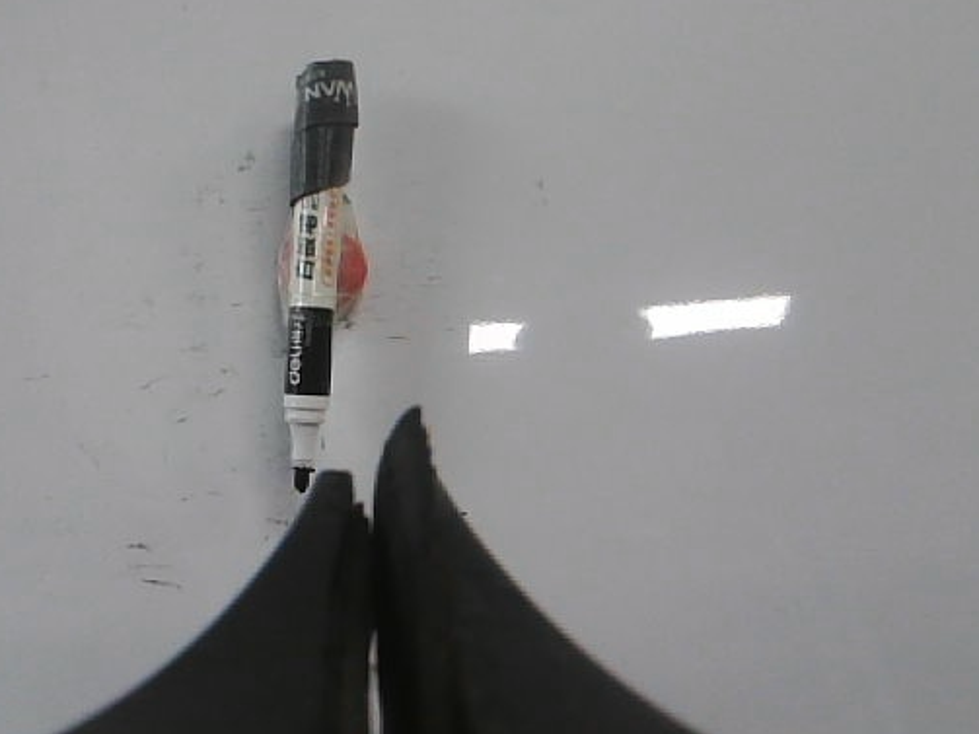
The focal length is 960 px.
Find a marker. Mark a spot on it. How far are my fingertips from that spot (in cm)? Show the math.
Where the fingertips would meet: pixel (377, 596), depth: about 11.6 cm
Marker: pixel (326, 123), depth: about 30.6 cm
Ahead = object depth - fingertip depth = 30.6 - 11.6 = 19.0 cm
Right of the fingertips: about -1.7 cm
Down from the fingertips: about -9.7 cm
Distance = sqrt(ahead^2 + right^2 + down^2) = sqrt(19.0^2 + (-1.7)^2 + (-9.7)^2) = 21.4 cm
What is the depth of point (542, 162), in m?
0.334
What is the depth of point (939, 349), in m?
0.322
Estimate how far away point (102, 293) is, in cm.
33.4
